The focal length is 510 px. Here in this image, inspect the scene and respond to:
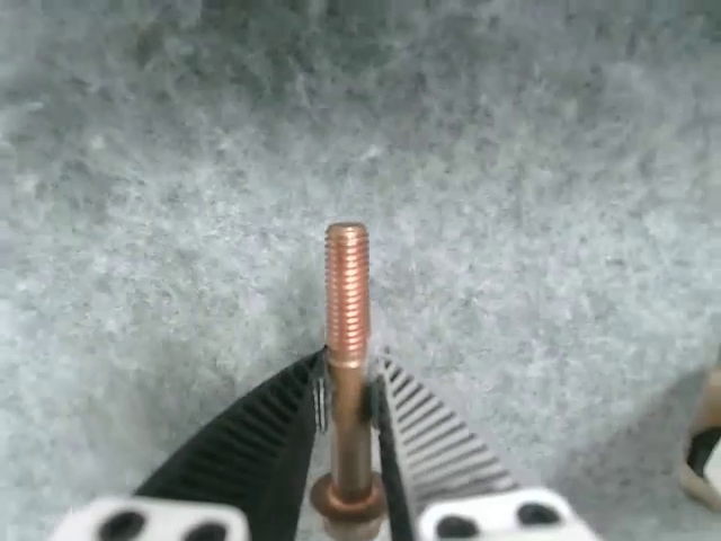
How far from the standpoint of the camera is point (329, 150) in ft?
0.49

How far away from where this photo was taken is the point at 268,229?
15.8 cm

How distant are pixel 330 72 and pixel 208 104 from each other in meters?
0.04

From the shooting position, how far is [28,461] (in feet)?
0.65

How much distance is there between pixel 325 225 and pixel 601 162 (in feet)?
0.27

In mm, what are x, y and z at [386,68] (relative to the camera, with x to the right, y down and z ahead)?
(7, -55, 140)

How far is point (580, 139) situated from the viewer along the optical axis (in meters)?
0.14

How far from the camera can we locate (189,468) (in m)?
0.08

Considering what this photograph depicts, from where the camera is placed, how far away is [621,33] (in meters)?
0.13

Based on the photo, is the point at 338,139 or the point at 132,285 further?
the point at 132,285

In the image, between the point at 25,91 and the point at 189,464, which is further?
the point at 25,91

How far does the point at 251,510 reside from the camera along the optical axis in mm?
77

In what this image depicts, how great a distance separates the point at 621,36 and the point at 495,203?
0.05 m

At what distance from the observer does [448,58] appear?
0.453 ft

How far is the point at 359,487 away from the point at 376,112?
0.10 metres

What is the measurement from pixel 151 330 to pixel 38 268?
0.133 feet

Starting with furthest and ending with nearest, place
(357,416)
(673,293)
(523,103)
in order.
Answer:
1. (673,293)
2. (523,103)
3. (357,416)

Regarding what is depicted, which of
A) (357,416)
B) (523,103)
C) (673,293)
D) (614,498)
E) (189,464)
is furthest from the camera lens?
(614,498)

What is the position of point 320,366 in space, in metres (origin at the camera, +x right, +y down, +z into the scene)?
(-0.009, 0.022, 0.116)

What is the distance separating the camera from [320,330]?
0.558 ft

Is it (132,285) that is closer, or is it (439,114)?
(439,114)

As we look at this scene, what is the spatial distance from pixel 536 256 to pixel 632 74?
2.19 inches

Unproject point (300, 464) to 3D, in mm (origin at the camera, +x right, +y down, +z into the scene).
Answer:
(-12, 38, 101)
